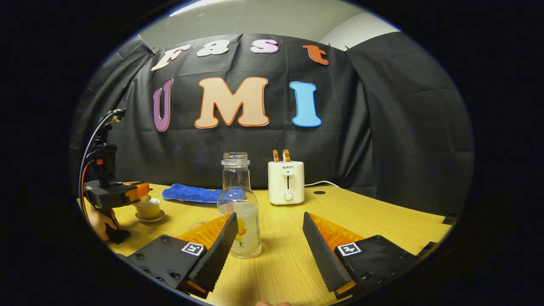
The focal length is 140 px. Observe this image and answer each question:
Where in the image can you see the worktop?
(382, 216)

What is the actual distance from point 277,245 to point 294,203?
0.26 m

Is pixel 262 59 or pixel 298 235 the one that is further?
pixel 262 59

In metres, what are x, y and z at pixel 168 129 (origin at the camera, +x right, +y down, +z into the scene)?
(-0.583, -0.168, 0.583)

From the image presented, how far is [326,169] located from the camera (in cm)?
72.4

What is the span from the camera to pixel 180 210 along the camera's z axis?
362 millimetres

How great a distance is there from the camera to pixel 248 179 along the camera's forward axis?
7.95 inches

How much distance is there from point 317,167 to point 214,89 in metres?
0.78

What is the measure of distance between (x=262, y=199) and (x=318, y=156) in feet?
1.31

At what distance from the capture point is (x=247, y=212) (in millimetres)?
177

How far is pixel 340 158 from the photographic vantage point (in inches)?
28.56

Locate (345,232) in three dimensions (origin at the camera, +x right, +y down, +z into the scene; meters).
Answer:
(0.066, 0.077, 0.090)

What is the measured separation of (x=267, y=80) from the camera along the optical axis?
27.13 inches

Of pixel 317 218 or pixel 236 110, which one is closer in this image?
pixel 317 218

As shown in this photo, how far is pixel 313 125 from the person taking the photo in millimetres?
722

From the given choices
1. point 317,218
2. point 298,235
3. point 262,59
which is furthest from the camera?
point 262,59

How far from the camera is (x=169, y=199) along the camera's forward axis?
41.2 centimetres

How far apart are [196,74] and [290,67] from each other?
617 mm
